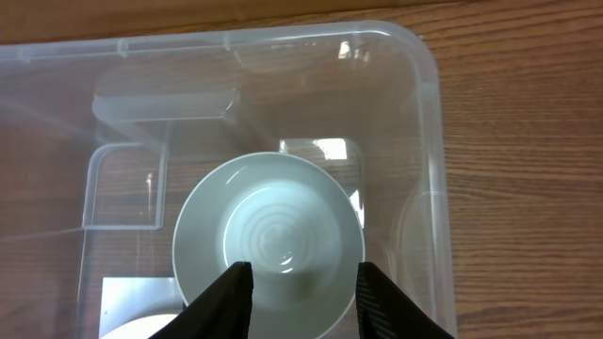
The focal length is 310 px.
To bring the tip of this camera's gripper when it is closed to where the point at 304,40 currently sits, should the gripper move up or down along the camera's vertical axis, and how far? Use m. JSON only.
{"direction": "up", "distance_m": 0.090}

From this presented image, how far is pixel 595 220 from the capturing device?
22.9 centimetres

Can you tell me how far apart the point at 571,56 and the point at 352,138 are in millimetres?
196

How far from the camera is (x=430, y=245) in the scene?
11.7 cm

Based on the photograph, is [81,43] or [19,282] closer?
[81,43]

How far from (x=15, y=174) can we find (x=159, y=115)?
0.225m

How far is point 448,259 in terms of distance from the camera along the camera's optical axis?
0.115m

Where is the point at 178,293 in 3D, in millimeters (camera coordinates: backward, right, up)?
(-250, -99, -103)

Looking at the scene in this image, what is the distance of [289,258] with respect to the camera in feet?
0.727

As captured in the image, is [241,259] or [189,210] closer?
[189,210]

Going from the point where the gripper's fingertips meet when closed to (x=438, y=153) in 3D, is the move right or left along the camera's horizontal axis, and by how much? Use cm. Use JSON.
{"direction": "right", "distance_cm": 5.5}

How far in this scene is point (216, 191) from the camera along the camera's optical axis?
206mm

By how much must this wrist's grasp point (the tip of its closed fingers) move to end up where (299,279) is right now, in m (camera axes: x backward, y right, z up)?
(-0.122, 0.000, -0.044)

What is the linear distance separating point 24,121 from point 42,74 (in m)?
0.081

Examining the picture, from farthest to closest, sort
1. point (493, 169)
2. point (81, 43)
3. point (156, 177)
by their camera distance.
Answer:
point (156, 177) > point (493, 169) > point (81, 43)

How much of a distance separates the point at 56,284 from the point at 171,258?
11.2 centimetres

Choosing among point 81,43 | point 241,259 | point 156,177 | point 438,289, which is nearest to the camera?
point 438,289

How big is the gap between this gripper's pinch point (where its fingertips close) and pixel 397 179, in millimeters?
95

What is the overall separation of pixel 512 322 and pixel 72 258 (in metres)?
0.365

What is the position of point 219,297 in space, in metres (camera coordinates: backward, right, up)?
(-0.069, -0.018, -0.029)

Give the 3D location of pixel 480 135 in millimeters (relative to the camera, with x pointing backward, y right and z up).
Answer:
(-249, 150, 27)

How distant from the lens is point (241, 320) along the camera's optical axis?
86 millimetres

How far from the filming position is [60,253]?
27.3cm

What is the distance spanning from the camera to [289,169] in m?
0.208

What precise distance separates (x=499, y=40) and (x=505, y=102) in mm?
56

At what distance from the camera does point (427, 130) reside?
0.400ft

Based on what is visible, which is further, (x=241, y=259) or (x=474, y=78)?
(x=474, y=78)
